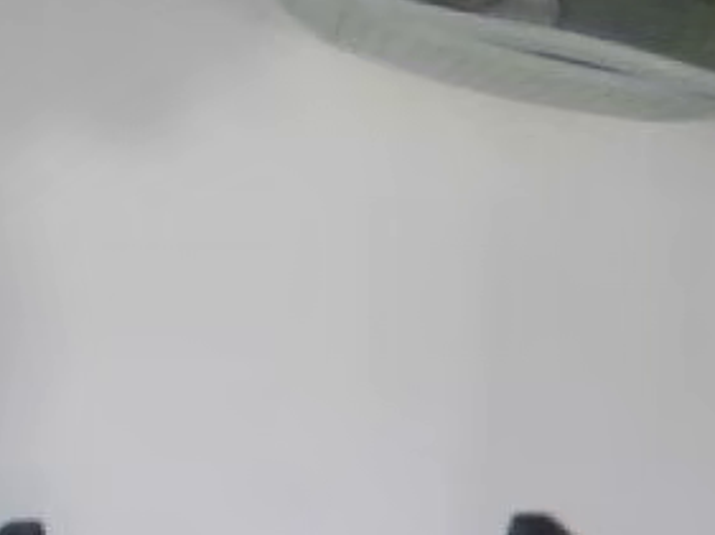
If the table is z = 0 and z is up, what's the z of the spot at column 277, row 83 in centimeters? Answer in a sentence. The spot at column 277, row 83 is 0.0 centimetres above the table.
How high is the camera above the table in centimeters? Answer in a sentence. The camera is 32.3 centimetres above the table.
